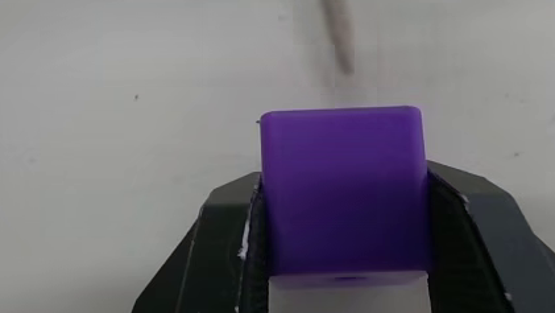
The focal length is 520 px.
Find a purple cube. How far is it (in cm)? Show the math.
Position in the image: (343, 169)
Opposite edges: (266, 200), (427, 192)
Size in pixels = √((427 - 266)² + (200 - 192)²) = 161 px
Physical size ≈ 2.6 cm
Depth = focal length · physical size / size in pixels = 520 · 2.6 / 161 = 8.4 cm
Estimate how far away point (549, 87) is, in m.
0.115
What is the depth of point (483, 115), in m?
0.113
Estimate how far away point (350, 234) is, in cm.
8.3
